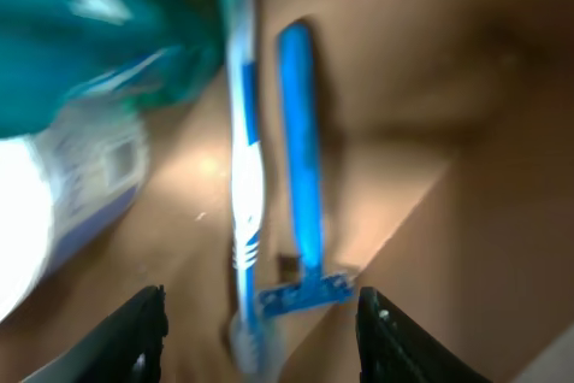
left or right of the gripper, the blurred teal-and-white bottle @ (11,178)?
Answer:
left
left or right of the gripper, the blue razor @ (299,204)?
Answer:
right
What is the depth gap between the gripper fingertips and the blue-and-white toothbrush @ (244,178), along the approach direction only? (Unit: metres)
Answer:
about 0.076 m
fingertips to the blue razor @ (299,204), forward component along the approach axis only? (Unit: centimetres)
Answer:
about 7.1 cm
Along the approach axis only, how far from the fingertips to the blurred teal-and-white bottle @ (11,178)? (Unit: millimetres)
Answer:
about 14 mm
